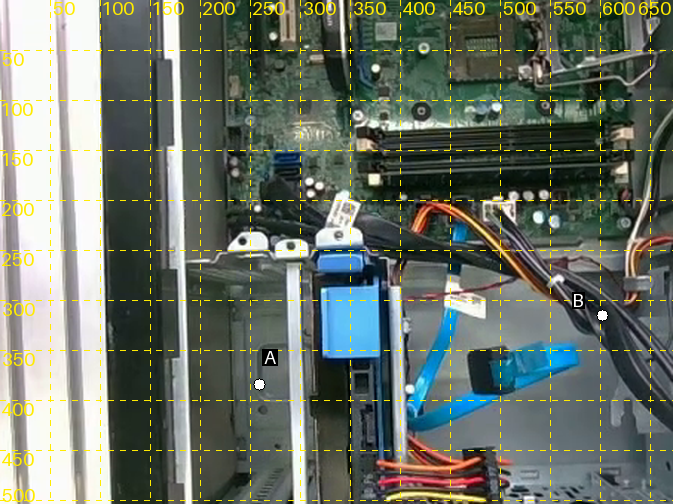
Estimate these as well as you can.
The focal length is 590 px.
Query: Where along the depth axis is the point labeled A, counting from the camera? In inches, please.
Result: 14.5 in
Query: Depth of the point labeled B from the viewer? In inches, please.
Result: 11.0 in
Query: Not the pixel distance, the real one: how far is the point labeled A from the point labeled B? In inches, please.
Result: 8.1 in
